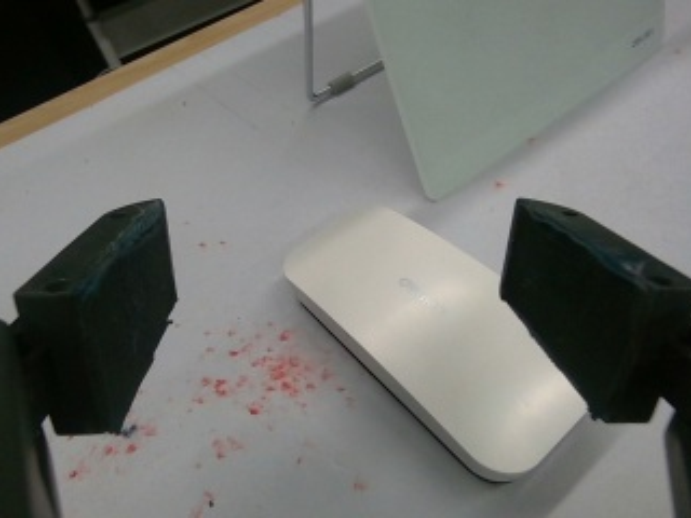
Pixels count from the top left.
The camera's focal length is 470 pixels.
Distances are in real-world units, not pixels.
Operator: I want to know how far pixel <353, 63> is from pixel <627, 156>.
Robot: 20.6 cm
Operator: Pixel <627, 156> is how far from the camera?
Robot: 26.6 cm
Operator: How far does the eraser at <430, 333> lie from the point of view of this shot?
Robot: 18.0 cm
